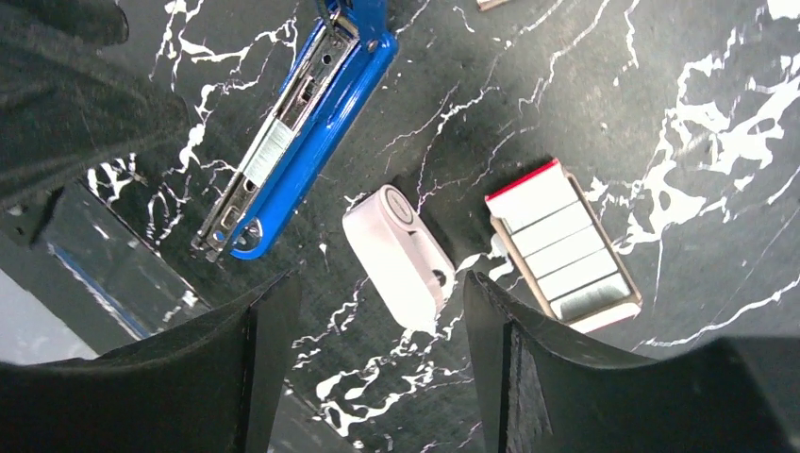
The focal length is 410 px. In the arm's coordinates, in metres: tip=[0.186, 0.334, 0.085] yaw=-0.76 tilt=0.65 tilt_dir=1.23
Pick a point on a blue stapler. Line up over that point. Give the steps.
Blue stapler: at (348, 52)
Going straight down, the gripper lands at: (410, 243)
Offset right in the picture: about -0.024 m
Offset up in the picture: about 0.082 m
Picture right, in the arm's axes = (cos(yaw), sin(yaw)) = (cos(-0.76), sin(-0.76)) = (0.725, -0.689)
Picture up, in the arm's axes = (-sin(yaw), cos(yaw)) = (0.689, 0.725)
Move = offset right * picture right + offset up * picture up = -0.024 * (0.725, -0.689) + 0.082 * (0.689, 0.725) = (0.039, 0.076) m
Goal = tip + move = (0.186, 0.334) + (0.039, 0.076) = (0.225, 0.410) m
Distance to move = sqrt(0.039^2 + 0.076^2) = 0.085 m
Lined up before moving (within 0.02 m)? 0.085 >= 0.02, so no
